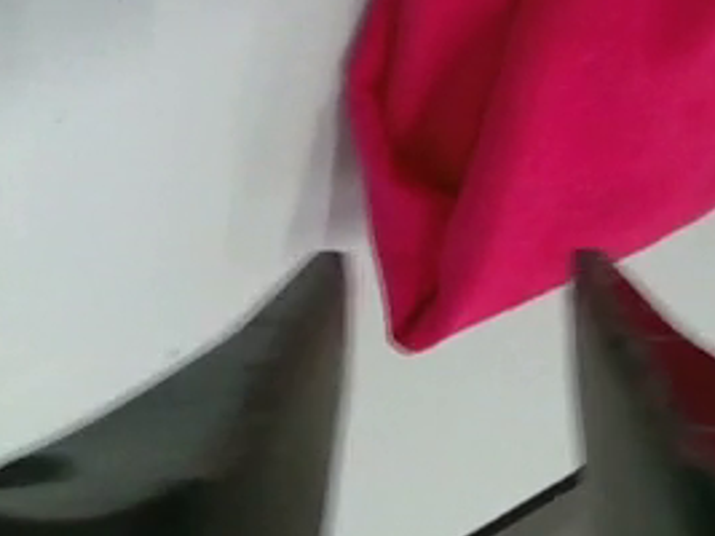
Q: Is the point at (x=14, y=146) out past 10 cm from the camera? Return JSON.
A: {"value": true}
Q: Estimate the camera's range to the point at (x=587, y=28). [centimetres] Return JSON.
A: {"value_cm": 18.8}
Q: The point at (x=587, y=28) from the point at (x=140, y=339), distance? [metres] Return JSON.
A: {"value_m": 0.112}
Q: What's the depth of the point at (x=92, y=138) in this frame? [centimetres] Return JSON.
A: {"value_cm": 18.4}
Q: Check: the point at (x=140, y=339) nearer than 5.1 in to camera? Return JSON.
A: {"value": false}
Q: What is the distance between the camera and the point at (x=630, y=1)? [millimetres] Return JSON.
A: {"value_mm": 190}
